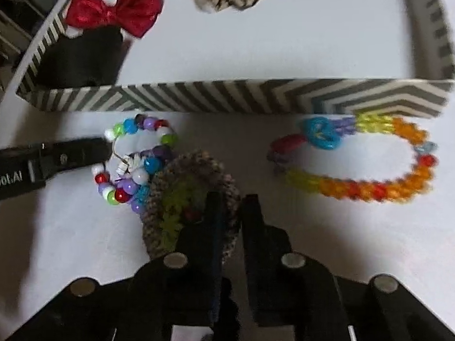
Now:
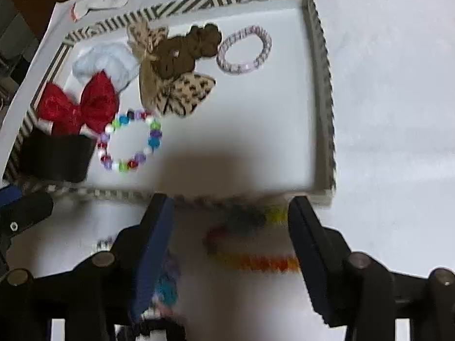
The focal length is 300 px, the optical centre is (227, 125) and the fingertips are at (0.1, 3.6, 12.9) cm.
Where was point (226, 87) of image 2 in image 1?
out of view
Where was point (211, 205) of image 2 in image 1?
[283, 100]
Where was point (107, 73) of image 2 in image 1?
out of view
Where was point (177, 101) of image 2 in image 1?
out of view
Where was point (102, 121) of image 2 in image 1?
[141, 22]
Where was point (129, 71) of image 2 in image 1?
out of view
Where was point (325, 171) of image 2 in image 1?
[429, 64]
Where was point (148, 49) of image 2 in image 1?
out of view
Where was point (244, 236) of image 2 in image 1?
[325, 150]
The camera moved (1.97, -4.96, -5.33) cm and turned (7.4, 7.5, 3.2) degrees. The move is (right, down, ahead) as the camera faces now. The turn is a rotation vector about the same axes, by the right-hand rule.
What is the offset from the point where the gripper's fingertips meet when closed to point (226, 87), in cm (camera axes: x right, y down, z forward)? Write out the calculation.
Same point in image 1: out of view, so can't triangulate
Depth ≈ 27.6 cm
Right of the camera = (x − centre x) × depth ÷ focal length = (226 − 227) × 27.6 ÷ 300 = -0.1 cm
Down from the camera = (y − centre y) × depth ÷ focal length = (87 − 125) × 27.6 ÷ 300 = -3.5 cm
From the fingertips = (right, down, depth) − fingertips = (-0.1, -3.5, 27.6) − (0.1, 3.6, 12.9) = (-0.2, -7.1, 14.7) cm
Would the fingertips close on that exact spot? no
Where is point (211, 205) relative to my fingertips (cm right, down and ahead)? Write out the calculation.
Same point in image 1: (283, 100)
Lens distortion: small
Corrected for the turn = (283, 100) rotated by (-7.4, -7.5, -3.2) degrees = (243, 137)
Shift in y = 137 − 205 = -68 px
Pixels from centre = 137 − 125 = 12 px
Depth = (focal length × move down − pixels from centre × move ahead) ÷ shift = (300 × (-4.96) − 12 × (-5.33)) ÷ (-68) = (-1488 − (-63.96)) ÷ (-68) = -1424.04 ÷ (-68) = 20.9 cm
Right of the camera ≈ -1.1 cm
Down from the camera ≈ 5.8 cm
From the fingertips = (right, down, depth) − fingertips = (-1.1, 5.8, 20.9) − (0.1, 3.6, 12.9) = (-1.2, 2.2, 8.0) cm
Would the fingertips close on that exact spot? no
